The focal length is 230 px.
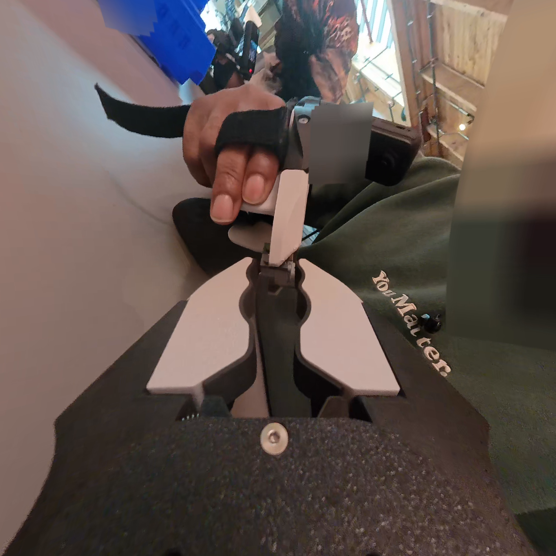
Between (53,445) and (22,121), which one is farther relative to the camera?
(22,121)

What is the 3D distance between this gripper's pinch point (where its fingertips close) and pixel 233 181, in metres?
0.053

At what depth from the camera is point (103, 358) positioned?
5.95 inches

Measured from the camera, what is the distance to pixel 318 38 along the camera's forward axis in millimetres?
555

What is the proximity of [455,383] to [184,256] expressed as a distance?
0.281 m

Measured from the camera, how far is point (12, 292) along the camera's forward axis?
13.0 cm

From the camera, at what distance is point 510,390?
17.8cm

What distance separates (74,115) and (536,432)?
1.520 feet

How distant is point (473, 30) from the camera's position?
3.156 m

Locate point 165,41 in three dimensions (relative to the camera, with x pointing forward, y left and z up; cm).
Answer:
(43.1, 20.8, 43.8)

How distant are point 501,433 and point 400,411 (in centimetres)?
19.3

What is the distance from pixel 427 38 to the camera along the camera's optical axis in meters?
3.863

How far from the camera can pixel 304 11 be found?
53.2 centimetres

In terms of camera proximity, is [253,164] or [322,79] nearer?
[253,164]

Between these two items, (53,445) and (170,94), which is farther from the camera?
(170,94)

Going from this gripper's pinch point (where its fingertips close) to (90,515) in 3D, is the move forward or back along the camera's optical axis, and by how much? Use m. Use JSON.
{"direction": "back", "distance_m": 0.105}

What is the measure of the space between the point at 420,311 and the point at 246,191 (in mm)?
199

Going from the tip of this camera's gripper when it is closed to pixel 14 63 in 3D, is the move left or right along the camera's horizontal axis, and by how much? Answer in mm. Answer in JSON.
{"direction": "left", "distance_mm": 219}

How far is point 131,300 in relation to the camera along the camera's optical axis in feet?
0.604

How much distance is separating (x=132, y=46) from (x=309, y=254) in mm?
465

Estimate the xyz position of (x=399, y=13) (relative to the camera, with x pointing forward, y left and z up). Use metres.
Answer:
(3.635, -1.893, 4.127)

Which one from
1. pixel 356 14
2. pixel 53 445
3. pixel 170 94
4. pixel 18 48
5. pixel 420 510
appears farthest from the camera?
pixel 356 14

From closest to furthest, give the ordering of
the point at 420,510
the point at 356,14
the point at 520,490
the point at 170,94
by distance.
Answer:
1. the point at 420,510
2. the point at 520,490
3. the point at 170,94
4. the point at 356,14

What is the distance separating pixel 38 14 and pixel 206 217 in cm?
26.1

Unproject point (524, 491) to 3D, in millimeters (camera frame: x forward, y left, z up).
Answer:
(159, -167, -145)

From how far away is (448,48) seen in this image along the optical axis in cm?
370.7

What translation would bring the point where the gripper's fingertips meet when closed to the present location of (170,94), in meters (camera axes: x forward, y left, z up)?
(0.287, 0.197, 0.330)
